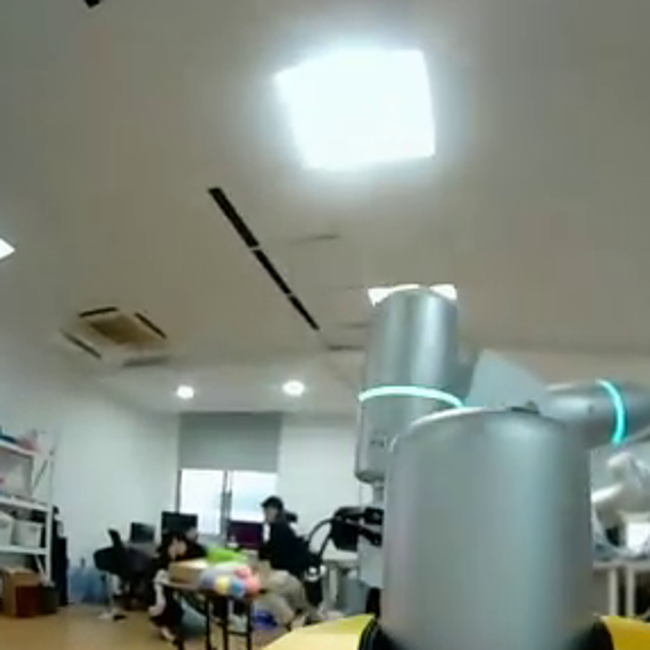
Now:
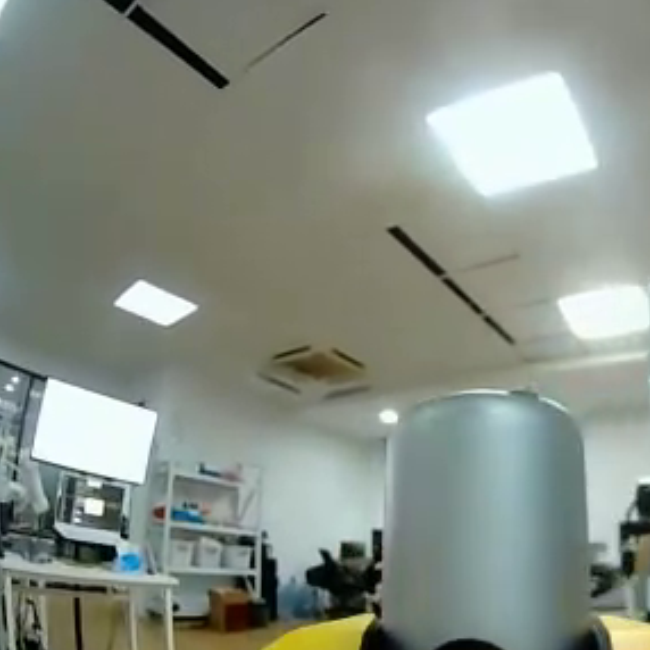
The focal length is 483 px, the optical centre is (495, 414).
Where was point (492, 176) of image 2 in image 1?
[325, 148]
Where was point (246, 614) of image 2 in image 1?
[37, 598]
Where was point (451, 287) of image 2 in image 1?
[262, 261]
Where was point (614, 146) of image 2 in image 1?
[457, 138]
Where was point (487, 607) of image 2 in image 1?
moved
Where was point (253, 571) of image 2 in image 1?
[43, 550]
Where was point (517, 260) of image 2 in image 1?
[333, 241]
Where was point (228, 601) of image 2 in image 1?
[19, 582]
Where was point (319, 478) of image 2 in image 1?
[111, 452]
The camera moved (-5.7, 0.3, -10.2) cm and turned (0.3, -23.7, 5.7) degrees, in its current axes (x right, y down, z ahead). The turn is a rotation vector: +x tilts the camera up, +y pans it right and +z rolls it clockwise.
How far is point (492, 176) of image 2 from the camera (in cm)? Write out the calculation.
Match in image 1: (325, 148)
Lens distortion: too large to triangulate
Depth by eye ~ 205.3 cm
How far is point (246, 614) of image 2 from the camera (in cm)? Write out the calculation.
Match in image 1: (37, 598)
Lens distortion: too large to triangulate
Depth by eye ~ 380.4 cm
